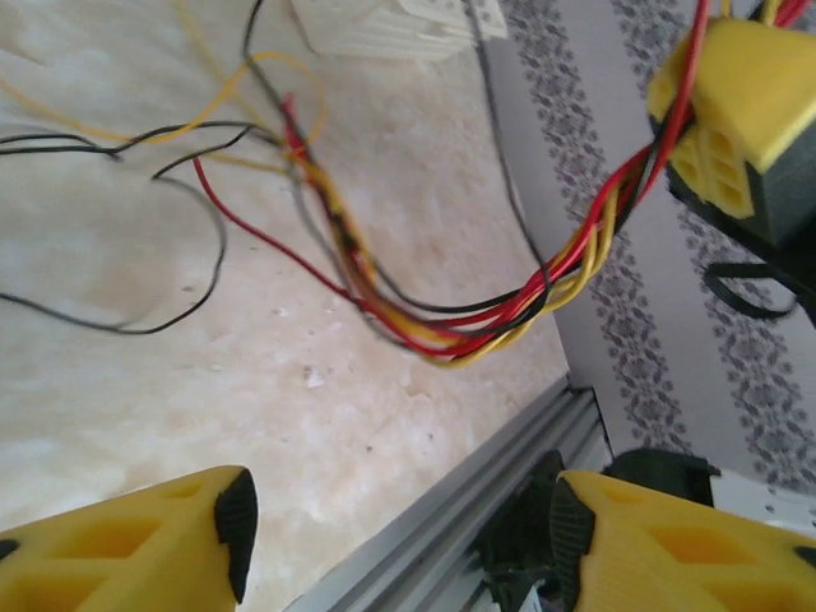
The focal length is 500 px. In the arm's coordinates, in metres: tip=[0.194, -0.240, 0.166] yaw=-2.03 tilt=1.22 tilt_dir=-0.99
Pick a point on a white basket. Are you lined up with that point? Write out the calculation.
White basket: pixel (372, 28)
Going straight down, the gripper lands at: (48, 526)
Gap right in the picture ≈ 0.086 m
Gap up in the picture ≈ 0.336 m
Picture right, in the arm's axes = (cos(yaw), sin(yaw)) = (cos(-2.03), sin(-2.03)) = (-0.443, -0.896)
Picture up, in the arm's axes = (-sin(yaw), cos(yaw)) = (0.896, -0.443)
Move = gap right × picture right + gap up × picture up = 0.086 × (-0.443, -0.896) + 0.336 × (0.896, -0.443) = (0.263, -0.226) m
Target = tip + move = (0.194, -0.240) + (0.263, -0.226) = (0.457, -0.466) m
Distance to move = √(0.263² + (-0.226)²) = 0.347 m
Lined up (within 0.02 m)? 0.347 ≥ 0.02, so no
